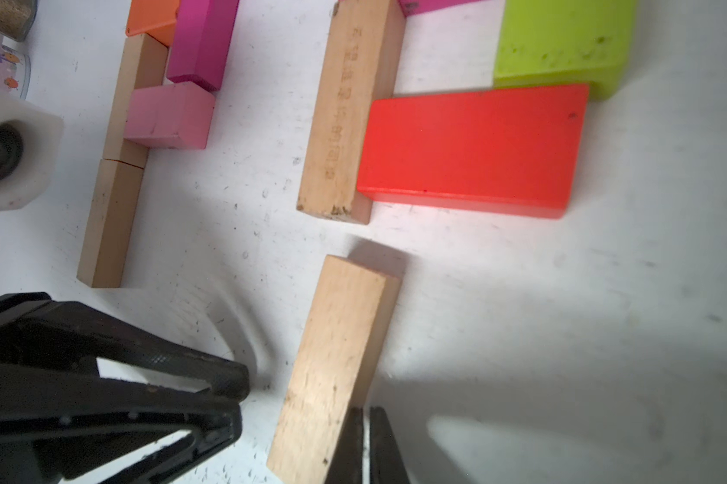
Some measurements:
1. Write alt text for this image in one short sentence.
A black gripper reaches toward a plain wooden block, with colorful blocks nearby.
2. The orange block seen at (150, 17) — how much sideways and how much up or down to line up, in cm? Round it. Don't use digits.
Thirteen centimetres left, thirteen centimetres up
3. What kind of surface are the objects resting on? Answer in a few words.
A scuffed white surface
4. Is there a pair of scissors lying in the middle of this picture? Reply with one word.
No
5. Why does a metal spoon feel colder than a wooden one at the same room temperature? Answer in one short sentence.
Metal conducts heat away from your hand faster than wood does.
